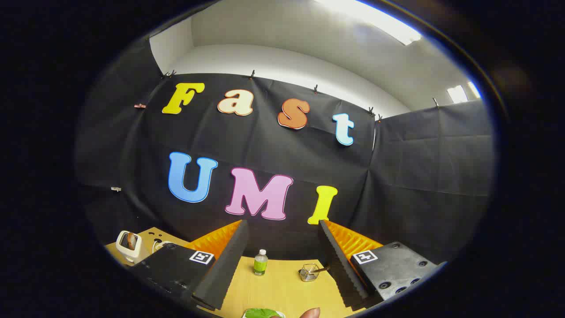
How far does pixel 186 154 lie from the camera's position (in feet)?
2.326

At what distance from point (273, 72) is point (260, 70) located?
0.116 metres

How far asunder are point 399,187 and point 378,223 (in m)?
0.300

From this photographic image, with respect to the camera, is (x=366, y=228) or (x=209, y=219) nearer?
(x=209, y=219)

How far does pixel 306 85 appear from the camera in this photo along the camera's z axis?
3.366ft

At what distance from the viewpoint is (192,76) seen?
74.0 cm

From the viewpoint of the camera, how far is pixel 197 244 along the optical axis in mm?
77

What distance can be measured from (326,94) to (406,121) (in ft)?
2.242

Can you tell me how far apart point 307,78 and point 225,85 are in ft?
2.350

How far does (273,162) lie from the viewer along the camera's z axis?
2.686 feet

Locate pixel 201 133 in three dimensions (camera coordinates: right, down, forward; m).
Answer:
(-0.506, -0.217, 0.742)

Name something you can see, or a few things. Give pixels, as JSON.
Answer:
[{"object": "flat green leafy greens", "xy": [261, 313]}, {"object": "brown bread slice", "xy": [131, 240]}]

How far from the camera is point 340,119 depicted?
96.4 centimetres

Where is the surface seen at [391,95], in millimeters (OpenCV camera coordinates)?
(1545, -1169, 1450)

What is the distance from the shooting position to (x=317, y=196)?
0.860m

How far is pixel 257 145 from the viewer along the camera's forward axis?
0.808 metres

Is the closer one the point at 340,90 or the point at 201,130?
the point at 201,130

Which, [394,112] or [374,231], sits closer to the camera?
[374,231]
